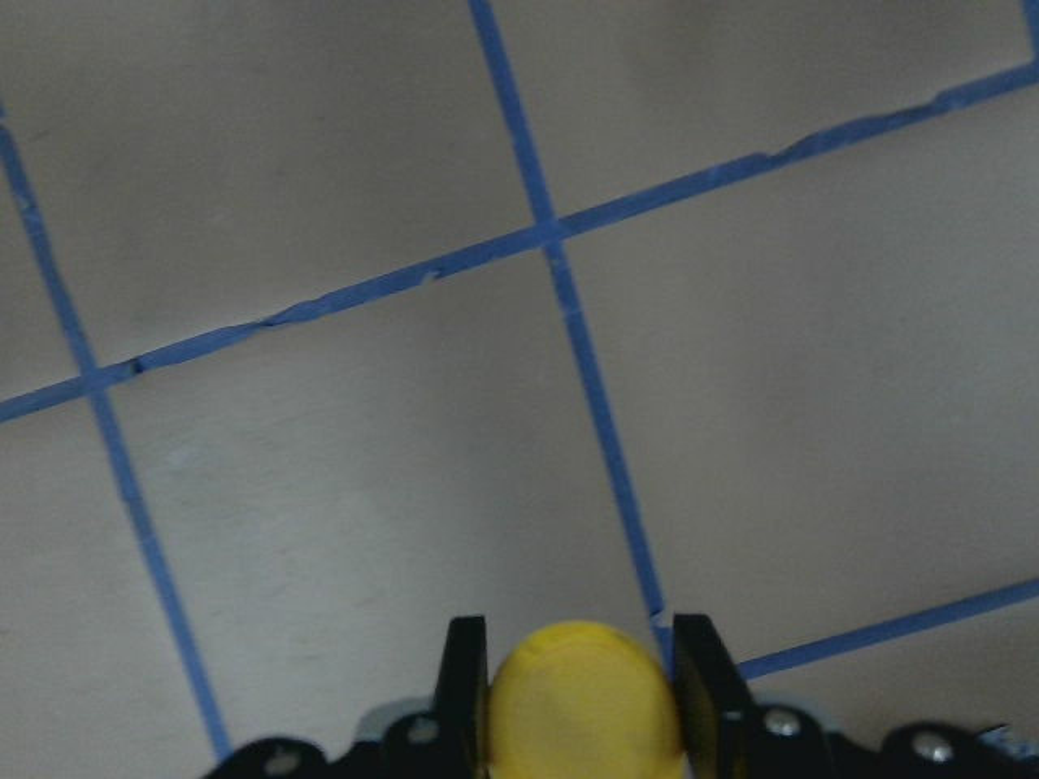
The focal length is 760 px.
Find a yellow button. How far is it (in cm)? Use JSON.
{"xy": [582, 701], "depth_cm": 14.2}
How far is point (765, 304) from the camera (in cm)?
36.2
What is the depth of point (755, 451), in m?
0.371
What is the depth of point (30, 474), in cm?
38.7
